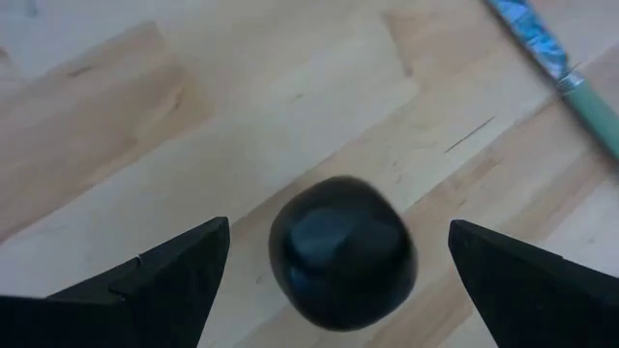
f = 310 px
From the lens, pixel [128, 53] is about 12 cm away.
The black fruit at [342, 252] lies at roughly 10 cm from the camera.
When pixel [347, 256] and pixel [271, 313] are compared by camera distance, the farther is pixel [271, 313].
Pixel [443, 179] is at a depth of 17 cm.
